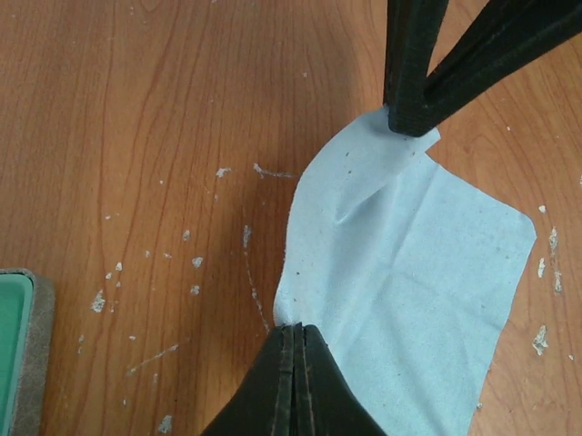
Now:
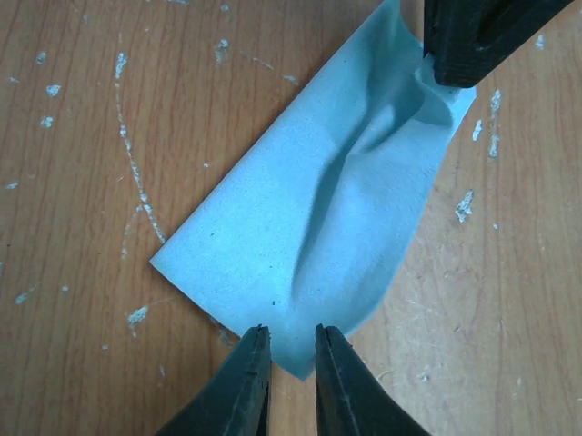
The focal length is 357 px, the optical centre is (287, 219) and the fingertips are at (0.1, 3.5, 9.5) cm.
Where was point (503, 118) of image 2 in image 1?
[562, 254]
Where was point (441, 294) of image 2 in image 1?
[533, 427]
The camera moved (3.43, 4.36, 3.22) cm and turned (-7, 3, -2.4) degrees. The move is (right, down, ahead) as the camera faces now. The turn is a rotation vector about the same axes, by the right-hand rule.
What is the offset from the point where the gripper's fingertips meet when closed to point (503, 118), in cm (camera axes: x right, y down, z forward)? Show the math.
Match in image 1: (562, 254)
Lens distortion: small
Without the rotation = (562, 254) rotated by (7, -3, 2.4) degrees = (531, 220)
Parallax in y = 220 - 118 = 102 px
Pixels from centre = 220 - 219 = 1 px
Depth = (focal length * move down - pixels from centre * move ahead) / parallax = (357 * 4.36 - 1 * 3.22) / 102 = (1556.52 - 3.22) / 102 = 1553.3 / 102 = 15.2 cm
Right of the camera: about 9.3 cm
Down from the camera: about -4.4 cm
Offset = (right, down, depth) - fingertips = (9.3, -4.4, 15.2) - (0.1, 3.5, 9.5) = (9.2, -7.9, 5.7) cm
Between the fingers? no
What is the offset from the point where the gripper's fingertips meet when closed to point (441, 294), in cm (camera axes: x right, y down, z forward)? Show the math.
Match in image 1: (533, 427)
Lens distortion: small
Without the rotation = (533, 427) rotated by (7, -3, 2.4) degrees = (486, 375)
Parallax in y = 375 - 294 = 81 px
Pixels from centre = 375 - 219 = 156 px
Depth = (focal length * move down - pixels from centre * move ahead) / parallax = (357 * 4.36 - 156 * 3.22) / 81 = (1556.52 - 502.32) / 81 = 1054.2 / 81 = 13.0 cm
Right of the camera = (x - centre x) * depth / focal length = (441 - 287) * 13.0 / 357 = 5.6 cm
Down from the camera = (y - centre y) * depth / focal length = (294 - 219) * 13.0 / 357 = 2.7 cm
Offset = (right, down, depth) - fingertips = (5.6, 2.7, 13.0) - (0.1, 3.5, 9.5) = (5.5, -0.8, 3.5) cm
Between the fingers? no
